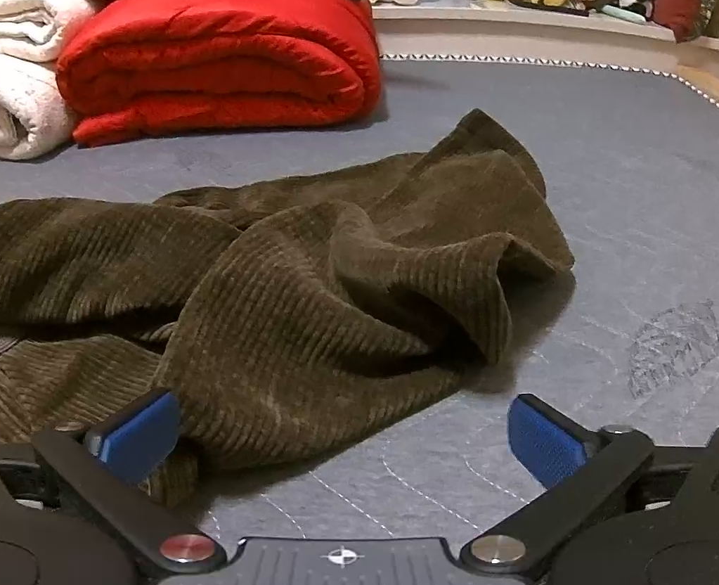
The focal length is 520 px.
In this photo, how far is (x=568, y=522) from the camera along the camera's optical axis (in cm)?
6.4

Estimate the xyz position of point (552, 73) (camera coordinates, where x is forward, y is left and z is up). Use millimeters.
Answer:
(1164, -482, 537)

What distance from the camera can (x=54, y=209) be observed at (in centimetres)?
42.2

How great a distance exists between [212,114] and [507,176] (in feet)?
1.839

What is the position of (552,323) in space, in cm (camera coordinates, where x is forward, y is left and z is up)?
(42.7, -16.4, -2.7)

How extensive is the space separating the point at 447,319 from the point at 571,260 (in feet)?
0.613

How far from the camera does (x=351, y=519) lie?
29.1 cm

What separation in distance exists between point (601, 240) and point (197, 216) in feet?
1.359

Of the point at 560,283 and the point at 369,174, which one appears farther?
the point at 369,174

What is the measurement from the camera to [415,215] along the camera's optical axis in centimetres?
54.8

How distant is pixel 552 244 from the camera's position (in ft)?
1.539

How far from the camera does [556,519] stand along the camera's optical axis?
65 millimetres

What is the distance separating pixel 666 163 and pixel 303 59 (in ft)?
1.971

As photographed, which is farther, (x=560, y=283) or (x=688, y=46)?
(x=688, y=46)

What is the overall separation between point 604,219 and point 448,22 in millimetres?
907

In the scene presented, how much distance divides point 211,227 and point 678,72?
1390 mm

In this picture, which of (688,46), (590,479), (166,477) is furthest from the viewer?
(688,46)

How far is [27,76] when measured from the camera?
81.5cm

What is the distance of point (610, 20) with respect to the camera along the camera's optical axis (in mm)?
1164

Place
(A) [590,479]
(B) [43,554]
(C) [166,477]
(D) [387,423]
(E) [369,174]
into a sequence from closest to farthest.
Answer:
1. (B) [43,554]
2. (A) [590,479]
3. (C) [166,477]
4. (D) [387,423]
5. (E) [369,174]

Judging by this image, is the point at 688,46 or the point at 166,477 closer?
the point at 166,477

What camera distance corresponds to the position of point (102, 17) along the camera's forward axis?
79.2cm

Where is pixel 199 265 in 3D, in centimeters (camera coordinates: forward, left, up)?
(40.4, 12.7, 2.1)
